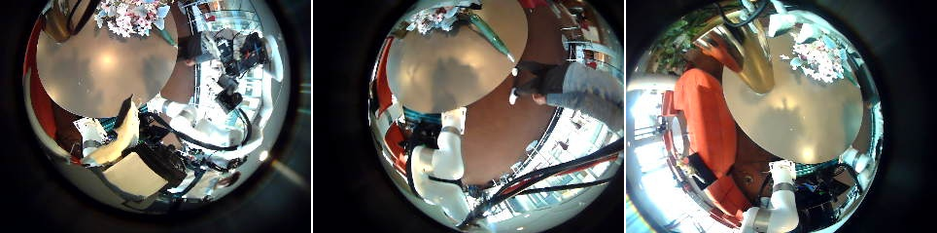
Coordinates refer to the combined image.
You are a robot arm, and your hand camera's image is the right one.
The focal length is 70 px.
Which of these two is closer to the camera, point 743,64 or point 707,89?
point 743,64

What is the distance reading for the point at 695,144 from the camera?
2.213 feet

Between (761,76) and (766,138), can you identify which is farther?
(766,138)

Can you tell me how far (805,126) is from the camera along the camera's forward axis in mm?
244

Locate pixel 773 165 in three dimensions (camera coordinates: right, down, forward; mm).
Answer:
(114, 202, 369)

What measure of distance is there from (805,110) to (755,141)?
23.9 centimetres

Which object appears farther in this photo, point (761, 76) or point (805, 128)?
point (805, 128)

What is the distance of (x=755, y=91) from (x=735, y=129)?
0.935m

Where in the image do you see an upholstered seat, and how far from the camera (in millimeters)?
(709, 117), 667 millimeters

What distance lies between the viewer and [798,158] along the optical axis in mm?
265

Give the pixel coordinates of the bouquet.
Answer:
(821,58)

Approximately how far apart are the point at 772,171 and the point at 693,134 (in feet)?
2.763

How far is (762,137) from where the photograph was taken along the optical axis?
0.986 feet

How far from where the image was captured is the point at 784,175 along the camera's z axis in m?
0.295

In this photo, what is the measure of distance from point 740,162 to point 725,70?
1.374 m

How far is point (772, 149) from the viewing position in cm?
29.5

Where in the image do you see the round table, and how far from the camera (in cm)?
[811,121], 23.4 cm

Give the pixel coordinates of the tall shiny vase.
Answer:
(747, 58)

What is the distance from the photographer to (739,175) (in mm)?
1361

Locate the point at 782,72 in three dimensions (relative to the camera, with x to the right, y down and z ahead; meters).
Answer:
(0.121, -0.236, 0.238)

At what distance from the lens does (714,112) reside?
73.7cm
